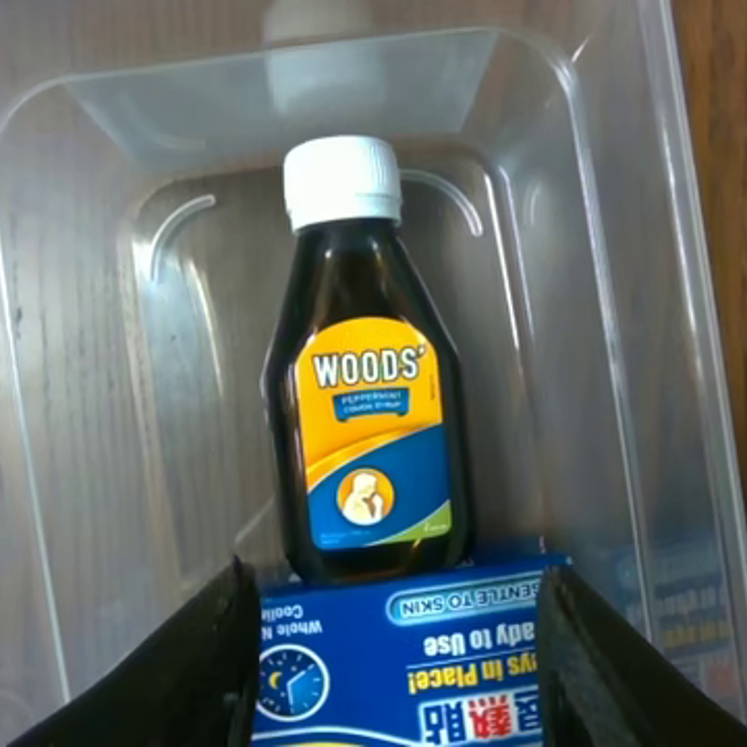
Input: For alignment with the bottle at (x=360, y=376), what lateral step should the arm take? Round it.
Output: It's 1 cm to the left.
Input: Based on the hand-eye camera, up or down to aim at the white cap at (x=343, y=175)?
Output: Up, as the camera sees it.
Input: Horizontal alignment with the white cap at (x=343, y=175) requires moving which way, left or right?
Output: My answer: left.
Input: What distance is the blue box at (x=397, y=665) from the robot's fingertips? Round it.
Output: Something like 8 cm.
